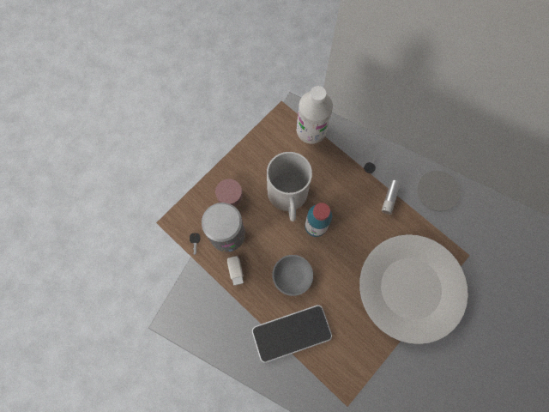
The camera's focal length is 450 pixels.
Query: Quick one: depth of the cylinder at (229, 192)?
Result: Approximately 0.919 m.
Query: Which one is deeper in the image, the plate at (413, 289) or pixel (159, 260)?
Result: That would be pixel (159, 260).
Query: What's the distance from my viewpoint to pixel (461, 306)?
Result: The camera is 0.864 m from pixel (461, 306).
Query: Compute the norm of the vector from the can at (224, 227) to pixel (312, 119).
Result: 0.272 m
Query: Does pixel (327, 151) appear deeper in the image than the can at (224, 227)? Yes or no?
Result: yes
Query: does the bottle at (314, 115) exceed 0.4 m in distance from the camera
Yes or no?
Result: yes
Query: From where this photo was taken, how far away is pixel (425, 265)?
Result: Maybe 0.900 m.
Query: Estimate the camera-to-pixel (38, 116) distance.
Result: Its depth is about 1.713 m.
